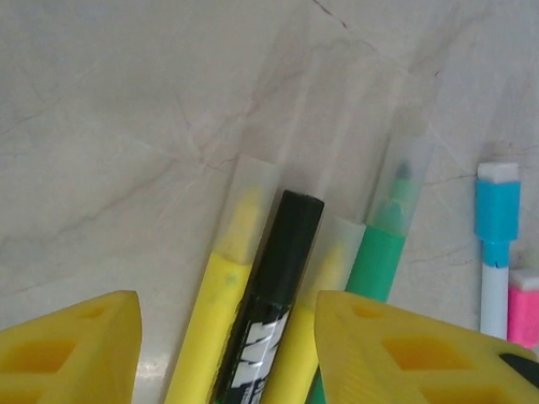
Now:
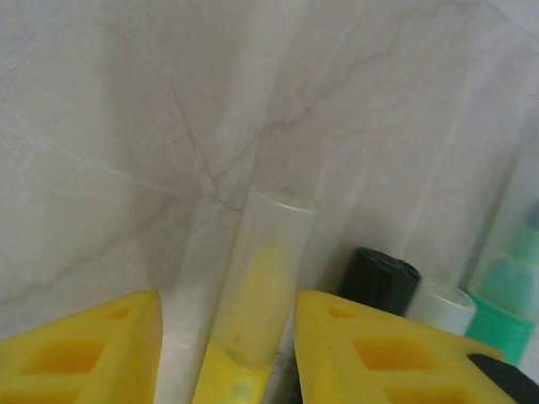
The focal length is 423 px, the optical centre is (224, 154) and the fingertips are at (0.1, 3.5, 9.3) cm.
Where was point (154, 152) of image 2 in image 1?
[163, 130]
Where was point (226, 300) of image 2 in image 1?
[223, 223]
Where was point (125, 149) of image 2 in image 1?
[145, 129]
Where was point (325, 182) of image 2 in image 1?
[270, 150]
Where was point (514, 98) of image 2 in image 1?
[386, 99]
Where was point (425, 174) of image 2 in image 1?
[332, 145]
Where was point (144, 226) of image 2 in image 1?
[157, 178]
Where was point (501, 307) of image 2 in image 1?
[383, 228]
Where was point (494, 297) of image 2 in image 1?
[379, 222]
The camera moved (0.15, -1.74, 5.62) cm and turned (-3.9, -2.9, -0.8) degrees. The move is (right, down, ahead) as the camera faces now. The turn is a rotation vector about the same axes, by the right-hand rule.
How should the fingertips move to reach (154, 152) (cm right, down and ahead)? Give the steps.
Same point in image 1: (163, 130)
Lens distortion: small
Without the rotation = (163, 130) rotated by (3.9, 2.9, 0.8) degrees = (185, 100)
Parallax in y = 100 - 152 = -52 px
Pixels from centre = 100 - 154 = -54 px
Depth = (focal length * move down - pixels from centre * move ahead) / parallax = (423 * (-1.74) - (-54) * 5.62) / (-52) = (-736.02 - (-303.48)) / (-52) = -432.54 / (-52) = 8.3 cm
Right of the camera = (x - centre x) * depth / focal length = (154 - 224) * 8.3 / 423 = -1.4 cm
Down from the camera = (y - centre y) * depth / focal length = (152 - 154) * 8.3 / 423 = 0.0 cm
From the fingertips = (right, down, depth) - fingertips = (-1.4, 0.0, 8.3) - (0.1, 3.5, 9.3) = (-1.5, -3.5, -1.0) cm
If I closed now, would that point be between the fingertips? no
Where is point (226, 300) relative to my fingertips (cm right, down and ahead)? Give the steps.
Same point in image 1: (223, 223)
Lens distortion: small
Without the rotation = (223, 223) rotated by (3.9, 2.9, 0.8) degrees = (244, 194)
Parallax in y = 194 - 300 = -106 px
Pixels from centre = 194 - 154 = 40 px
Depth = (focal length * move down - pixels from centre * move ahead) / parallax = (423 * (-1.74) - 40 * 5.62) / (-106) = (-736.02 - 224.8) / (-106) = -960.82 / (-106) = 9.1 cm
Right of the camera = (x - centre x) * depth / focal length = (226 - 224) * 9.1 / 423 = 0.0 cm
Down from the camera = (y - centre y) * depth / focal length = (300 - 154) * 9.1 / 423 = 3.1 cm
From the fingertips = (right, down, depth) - fingertips = (0.0, 3.1, 9.1) - (0.1, 3.5, 9.3) = (-0.1, -0.4, -0.2) cm
If I closed now, would that point be between the fingertips? yes
